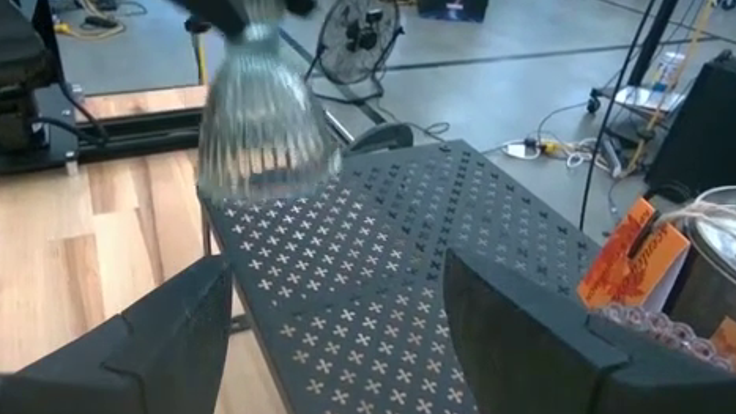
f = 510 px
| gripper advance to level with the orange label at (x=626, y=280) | 73mm |
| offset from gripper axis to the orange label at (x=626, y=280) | Right: 116mm, down: 48mm |
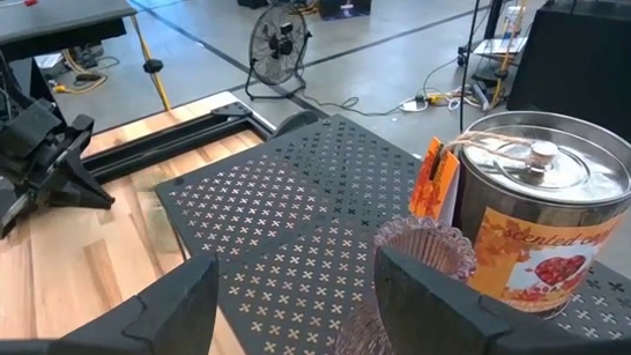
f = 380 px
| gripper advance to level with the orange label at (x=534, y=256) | 59mm |
